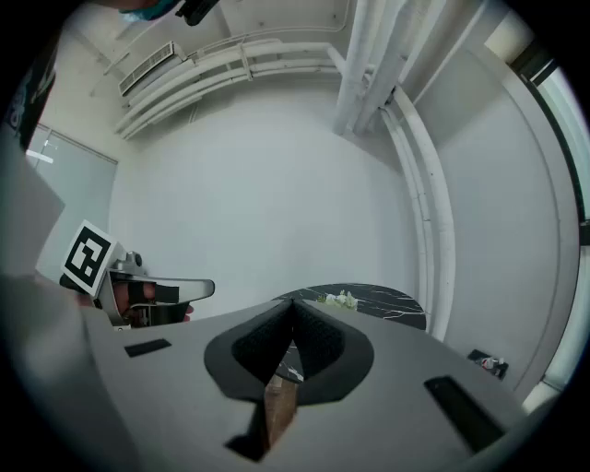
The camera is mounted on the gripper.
The point at (421, 271) — depth? Give it in cm. Just the number. Answer: 67.6
Camera-to-point at (179, 159) range? Give it in cm. Just the number. Answer: 114.1
I'd like the distance from the camera to the point at (332, 167). Give it in cm. Just the number. Answer: 103.6
Based on this photo, what's the distance between the point at (267, 215) and the point at (176, 255)? Give it in cm. Just the number. Answer: 96.4
how far past the point at (307, 296) is the point at (267, 215), depth-wise
Give it in cm. Just the number. Answer: 21.1
Can you estimate how far the point at (204, 194) is from the point at (179, 159)? Give it in cm. Just the number. Answer: 63.3
Is the point at (176, 255) nearer than 40 centimetres to the camera or not? Answer: No
